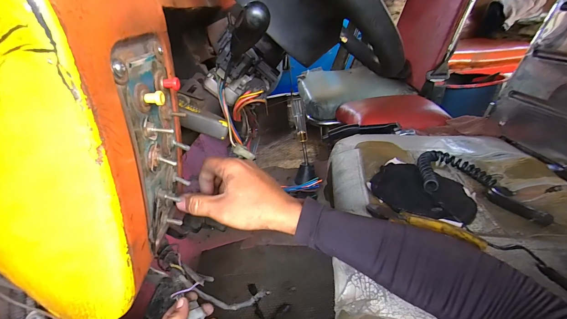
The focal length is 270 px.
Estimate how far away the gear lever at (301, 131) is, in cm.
96.2
